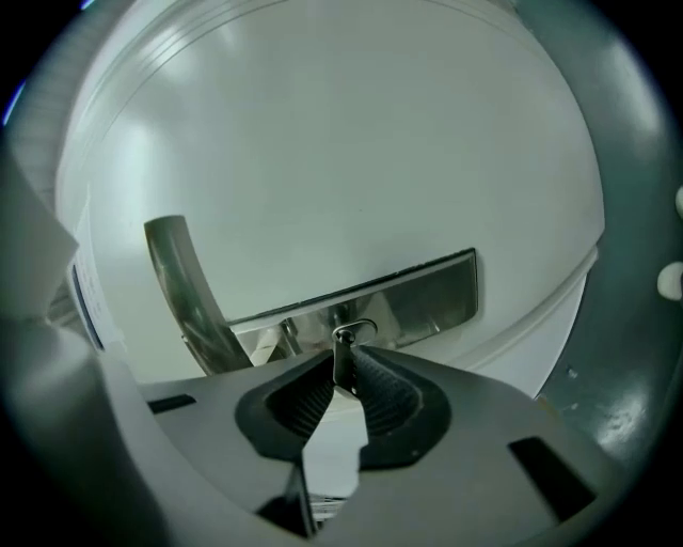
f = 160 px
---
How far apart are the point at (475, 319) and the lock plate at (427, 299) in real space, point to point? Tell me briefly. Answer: Approximately 89 millimetres.
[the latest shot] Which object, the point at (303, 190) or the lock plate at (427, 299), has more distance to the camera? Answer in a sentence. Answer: It would be the lock plate at (427, 299).
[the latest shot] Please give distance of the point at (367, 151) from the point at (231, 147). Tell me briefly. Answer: About 120 millimetres, straight-line.
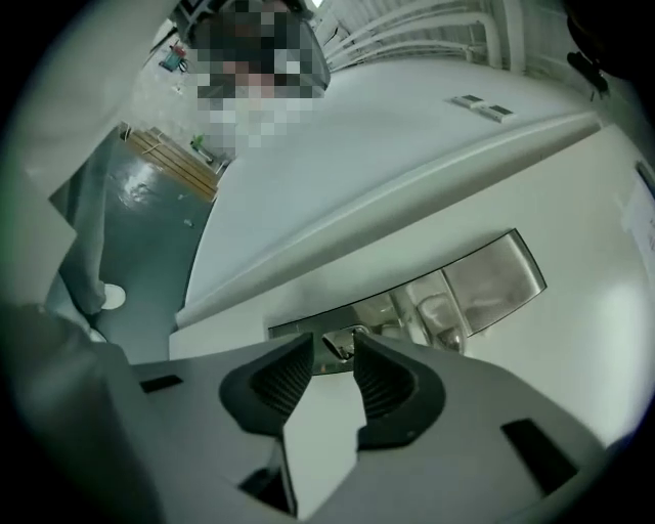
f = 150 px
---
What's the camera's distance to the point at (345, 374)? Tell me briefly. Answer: Close to 154 millimetres.
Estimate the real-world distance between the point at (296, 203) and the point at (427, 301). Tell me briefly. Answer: 353 millimetres
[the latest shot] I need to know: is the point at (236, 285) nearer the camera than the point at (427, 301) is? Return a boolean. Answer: False
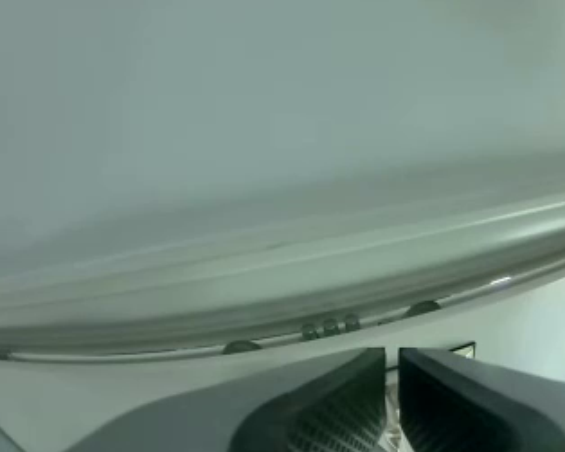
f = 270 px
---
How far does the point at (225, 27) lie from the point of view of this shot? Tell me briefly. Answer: Approximately 235 millimetres.
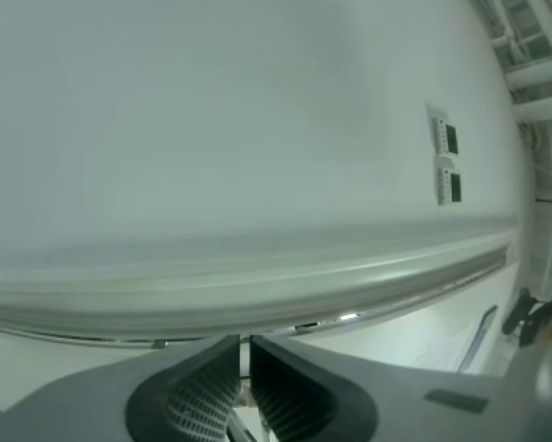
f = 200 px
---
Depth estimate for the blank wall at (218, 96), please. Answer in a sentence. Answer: I'd estimate 257 millimetres.
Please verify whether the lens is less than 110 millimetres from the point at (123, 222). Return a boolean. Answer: False
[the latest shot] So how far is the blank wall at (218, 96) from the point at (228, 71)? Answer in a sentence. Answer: I get 46 millimetres.
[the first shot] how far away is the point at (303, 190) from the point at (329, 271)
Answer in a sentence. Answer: I'd say 70 millimetres.
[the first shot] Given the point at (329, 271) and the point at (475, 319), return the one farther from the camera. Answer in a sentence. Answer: It's the point at (475, 319).
